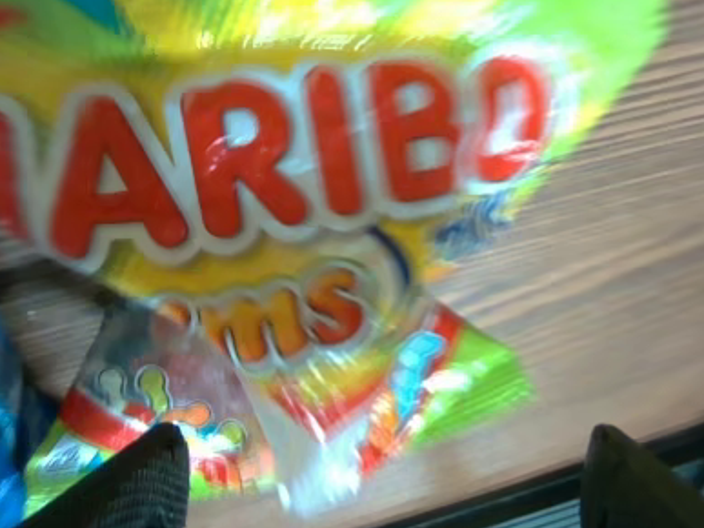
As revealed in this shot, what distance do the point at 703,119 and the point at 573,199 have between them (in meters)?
0.042

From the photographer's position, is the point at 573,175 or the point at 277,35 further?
the point at 573,175

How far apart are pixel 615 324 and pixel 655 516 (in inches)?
7.45

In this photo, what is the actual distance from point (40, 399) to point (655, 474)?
0.167m

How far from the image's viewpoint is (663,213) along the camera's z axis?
0.629 ft

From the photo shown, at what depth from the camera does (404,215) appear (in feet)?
0.319

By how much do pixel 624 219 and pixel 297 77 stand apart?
143 millimetres

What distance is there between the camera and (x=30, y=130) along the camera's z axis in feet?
0.266

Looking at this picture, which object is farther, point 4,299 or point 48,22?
point 4,299

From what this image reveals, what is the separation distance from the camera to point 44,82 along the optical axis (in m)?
0.079

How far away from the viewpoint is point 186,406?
0.148 m

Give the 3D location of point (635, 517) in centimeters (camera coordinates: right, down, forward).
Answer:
(3.3, 2.9, 6.7)

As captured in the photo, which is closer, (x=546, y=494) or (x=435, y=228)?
(x=435, y=228)

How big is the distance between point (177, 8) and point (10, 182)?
3.3 centimetres

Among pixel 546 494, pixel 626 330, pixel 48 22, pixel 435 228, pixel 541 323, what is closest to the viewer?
pixel 48 22

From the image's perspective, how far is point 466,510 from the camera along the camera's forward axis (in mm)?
355

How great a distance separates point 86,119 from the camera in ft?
0.268

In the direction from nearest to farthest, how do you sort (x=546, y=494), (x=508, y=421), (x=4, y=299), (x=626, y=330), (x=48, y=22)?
(x=48, y=22), (x=4, y=299), (x=626, y=330), (x=508, y=421), (x=546, y=494)

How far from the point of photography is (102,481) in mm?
75

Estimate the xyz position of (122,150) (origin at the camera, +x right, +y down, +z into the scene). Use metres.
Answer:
(-0.032, -0.016, 0.084)

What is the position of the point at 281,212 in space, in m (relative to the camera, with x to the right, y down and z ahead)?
(-0.011, -0.008, 0.092)

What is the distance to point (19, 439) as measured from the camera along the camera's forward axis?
14.7 cm

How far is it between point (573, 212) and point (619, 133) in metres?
0.030
